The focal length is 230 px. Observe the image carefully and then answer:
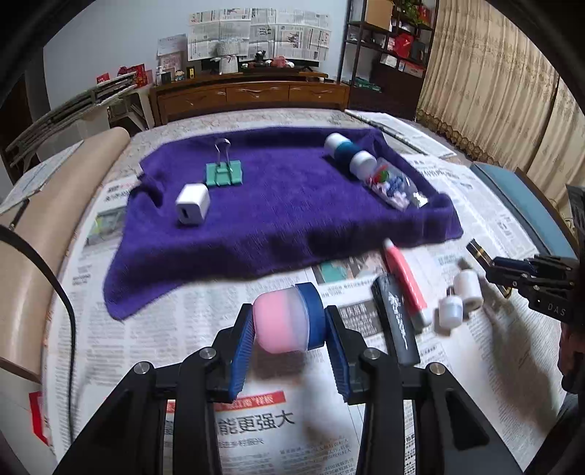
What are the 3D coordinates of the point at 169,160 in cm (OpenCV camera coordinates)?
(-15.6, -12.3, 24.6)

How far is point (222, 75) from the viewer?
1374mm

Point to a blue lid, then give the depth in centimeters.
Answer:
(316, 315), 10.4 centimeters

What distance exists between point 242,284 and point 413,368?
0.134 metres

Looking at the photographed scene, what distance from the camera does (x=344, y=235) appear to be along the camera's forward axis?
0.572ft

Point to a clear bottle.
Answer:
(380, 179)

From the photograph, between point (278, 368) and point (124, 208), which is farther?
point (124, 208)

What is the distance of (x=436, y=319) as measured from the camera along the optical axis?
16.0cm

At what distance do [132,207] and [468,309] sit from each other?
0.331 metres

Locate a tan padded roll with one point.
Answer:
[40, 219]

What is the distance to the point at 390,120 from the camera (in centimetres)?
52.6

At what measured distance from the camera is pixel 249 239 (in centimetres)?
15.6

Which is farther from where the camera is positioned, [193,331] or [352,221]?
[352,221]

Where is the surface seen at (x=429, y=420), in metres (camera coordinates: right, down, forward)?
(0.043, 0.051, 0.045)

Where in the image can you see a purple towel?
(285, 216)

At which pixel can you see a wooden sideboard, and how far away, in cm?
(252, 93), 158.1 cm

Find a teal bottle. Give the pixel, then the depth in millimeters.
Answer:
(339, 147), 269 millimeters

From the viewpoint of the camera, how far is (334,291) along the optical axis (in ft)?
0.567

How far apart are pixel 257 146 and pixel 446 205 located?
0.864 ft

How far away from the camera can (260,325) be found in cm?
10.4

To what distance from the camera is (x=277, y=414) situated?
0.115 metres

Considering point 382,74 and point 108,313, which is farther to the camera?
point 382,74

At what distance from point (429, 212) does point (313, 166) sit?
16.0 cm
